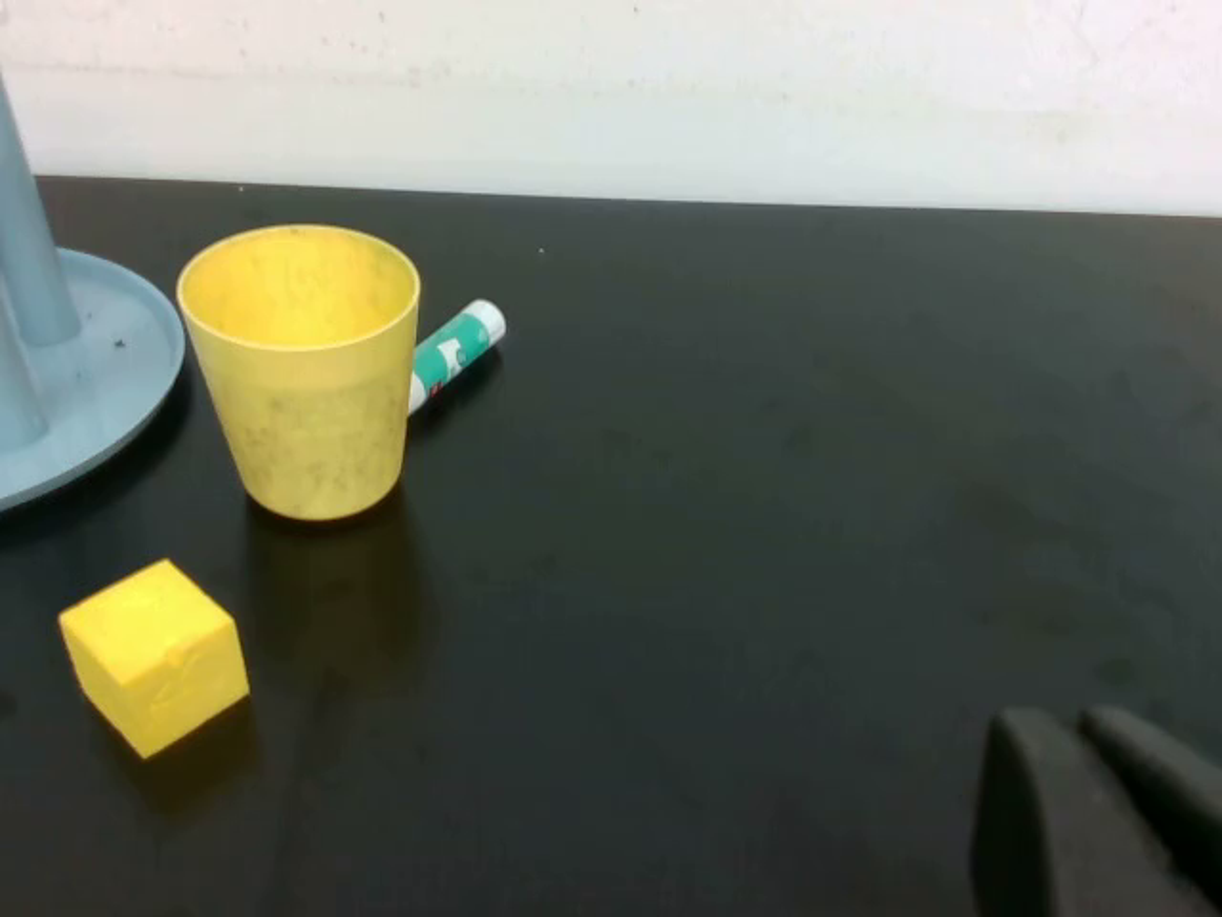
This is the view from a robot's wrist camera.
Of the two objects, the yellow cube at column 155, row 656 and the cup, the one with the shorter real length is the yellow cube.
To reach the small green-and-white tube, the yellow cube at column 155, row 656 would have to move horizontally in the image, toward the right.
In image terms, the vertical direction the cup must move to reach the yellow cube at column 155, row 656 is down.
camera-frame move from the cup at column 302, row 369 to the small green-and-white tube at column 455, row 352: 1.3 inches right, 0.7 inches up and 4.5 inches forward
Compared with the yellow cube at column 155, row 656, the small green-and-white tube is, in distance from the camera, farther.
